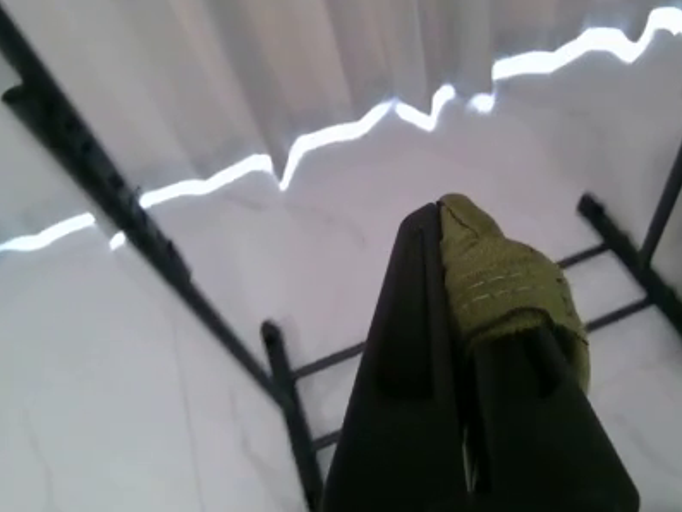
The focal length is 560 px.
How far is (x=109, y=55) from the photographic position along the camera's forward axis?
44.41 inches

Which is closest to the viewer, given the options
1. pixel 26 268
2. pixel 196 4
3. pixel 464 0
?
pixel 196 4

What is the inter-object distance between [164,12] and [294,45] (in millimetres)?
269

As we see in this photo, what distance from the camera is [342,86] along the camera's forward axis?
1.310 meters

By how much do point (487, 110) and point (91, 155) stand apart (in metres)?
1.086

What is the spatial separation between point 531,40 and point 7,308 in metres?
1.403

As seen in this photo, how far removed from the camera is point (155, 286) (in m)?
1.271

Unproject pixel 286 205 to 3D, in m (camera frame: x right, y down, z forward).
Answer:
(-0.123, -0.120, 1.333)

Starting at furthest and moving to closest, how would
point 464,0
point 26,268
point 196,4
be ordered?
point 26,268 → point 464,0 → point 196,4

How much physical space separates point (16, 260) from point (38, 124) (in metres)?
1.060

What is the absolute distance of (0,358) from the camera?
124.4 cm

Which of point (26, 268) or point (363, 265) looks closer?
point (363, 265)

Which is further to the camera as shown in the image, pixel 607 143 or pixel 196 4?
pixel 607 143

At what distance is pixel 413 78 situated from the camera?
1.316m

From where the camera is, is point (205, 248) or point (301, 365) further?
point (205, 248)

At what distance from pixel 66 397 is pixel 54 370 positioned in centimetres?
7.6

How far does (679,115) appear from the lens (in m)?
1.242

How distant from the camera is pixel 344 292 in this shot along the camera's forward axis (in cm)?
116.6

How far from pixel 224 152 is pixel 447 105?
568 mm

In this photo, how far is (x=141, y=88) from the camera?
1.193 m

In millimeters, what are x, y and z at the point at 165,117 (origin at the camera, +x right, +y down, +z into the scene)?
(-379, -305, 1258)

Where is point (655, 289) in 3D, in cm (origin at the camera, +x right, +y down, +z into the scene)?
(58.4, 6.3, 98.0)

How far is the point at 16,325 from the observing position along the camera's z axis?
50.65 inches
